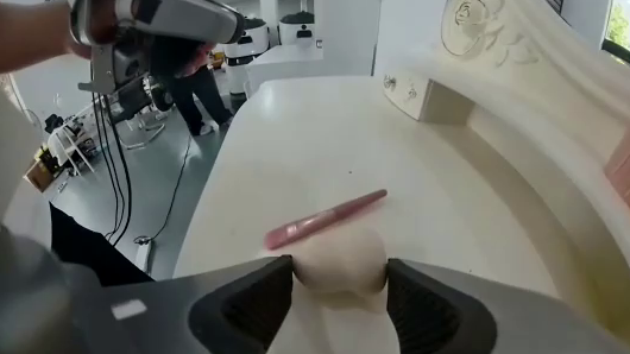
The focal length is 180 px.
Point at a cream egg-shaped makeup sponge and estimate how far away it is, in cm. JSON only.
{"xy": [339, 260], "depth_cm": 8.9}
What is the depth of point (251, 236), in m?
0.132
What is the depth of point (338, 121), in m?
0.272
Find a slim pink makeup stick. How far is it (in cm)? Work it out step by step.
Location: (325, 220)
Edge pixels: (264, 243), (381, 199)
Size in pixels = √((381 - 264)² + (243 - 199)²) = 125 px
Real size ≈ 10.7 cm
Depth = focal length · real size / size in pixels = 180 · 10.7 / 125 = 15.4 cm
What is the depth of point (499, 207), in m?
0.153
